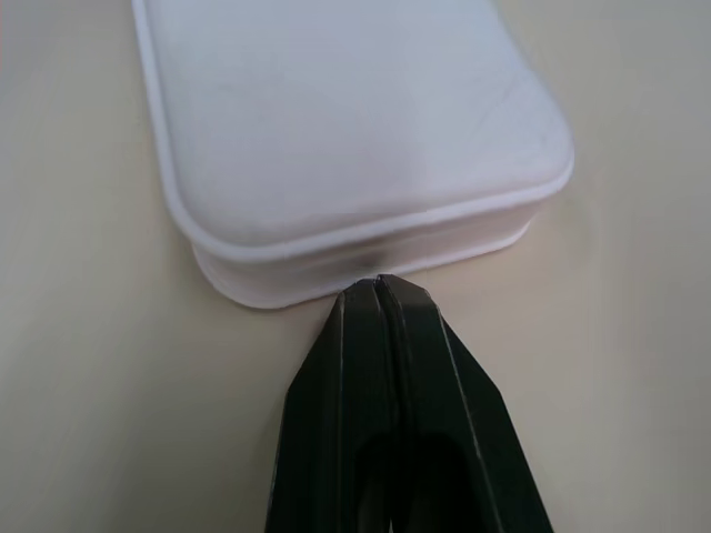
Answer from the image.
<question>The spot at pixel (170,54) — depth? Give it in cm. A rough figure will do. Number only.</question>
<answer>10</answer>
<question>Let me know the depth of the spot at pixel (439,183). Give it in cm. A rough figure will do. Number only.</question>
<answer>8</answer>
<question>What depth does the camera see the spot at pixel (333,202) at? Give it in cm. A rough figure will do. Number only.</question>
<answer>8</answer>
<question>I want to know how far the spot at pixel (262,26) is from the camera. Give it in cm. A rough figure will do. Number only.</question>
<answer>10</answer>
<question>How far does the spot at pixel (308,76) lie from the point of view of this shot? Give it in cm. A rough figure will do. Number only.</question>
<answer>9</answer>
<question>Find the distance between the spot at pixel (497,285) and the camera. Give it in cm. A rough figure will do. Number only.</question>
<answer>11</answer>
